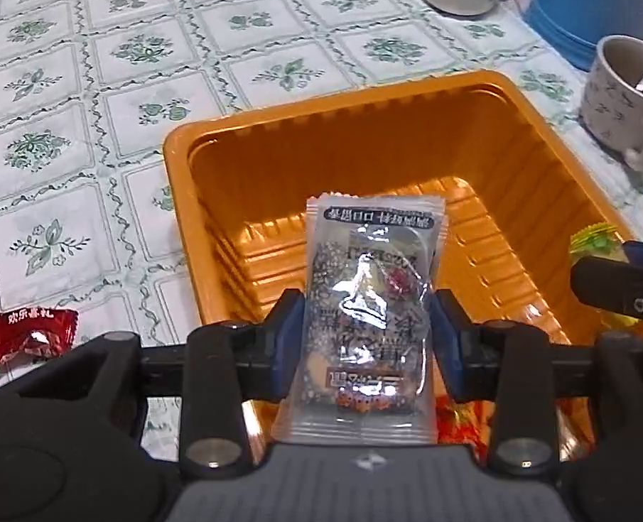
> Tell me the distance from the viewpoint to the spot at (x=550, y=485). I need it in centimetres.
5.8 cm from the camera.
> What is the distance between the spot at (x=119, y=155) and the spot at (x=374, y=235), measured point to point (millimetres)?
Roughly 251 mm.
